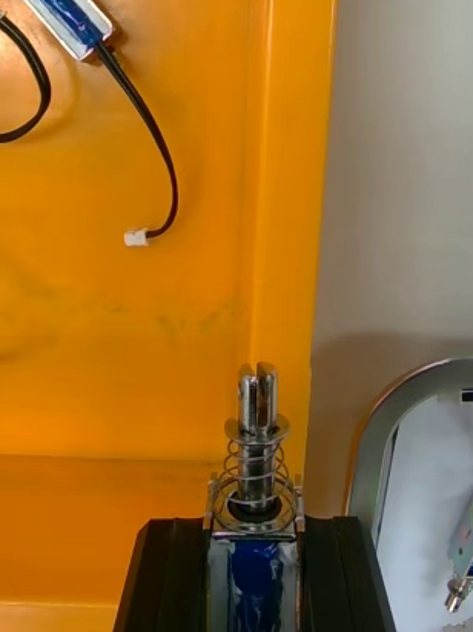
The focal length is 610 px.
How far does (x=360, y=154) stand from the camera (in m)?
0.204

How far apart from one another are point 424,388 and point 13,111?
166 mm

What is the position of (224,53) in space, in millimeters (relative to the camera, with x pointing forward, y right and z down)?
(191, -4, -86)

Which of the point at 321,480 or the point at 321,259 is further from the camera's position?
the point at 321,480

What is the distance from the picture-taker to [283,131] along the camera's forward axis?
0.451 ft

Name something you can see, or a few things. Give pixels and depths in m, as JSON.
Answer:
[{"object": "metal tray", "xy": [410, 391], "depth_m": 0.203}]

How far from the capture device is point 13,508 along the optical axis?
8.82 inches

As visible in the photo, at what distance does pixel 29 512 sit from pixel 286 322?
127 millimetres

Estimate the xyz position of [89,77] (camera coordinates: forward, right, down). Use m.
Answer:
(0.194, -0.049, -0.079)

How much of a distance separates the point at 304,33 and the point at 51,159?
0.358 feet

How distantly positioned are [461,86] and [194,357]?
0.136 m

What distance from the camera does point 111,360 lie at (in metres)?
0.233

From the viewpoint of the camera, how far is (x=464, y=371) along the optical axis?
0.200 meters

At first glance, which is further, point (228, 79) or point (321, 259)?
point (321, 259)

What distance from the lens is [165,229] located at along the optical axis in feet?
0.679

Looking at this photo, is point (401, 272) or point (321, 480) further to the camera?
point (321, 480)

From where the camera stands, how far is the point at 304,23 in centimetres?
12.9

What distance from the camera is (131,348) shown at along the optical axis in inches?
9.09
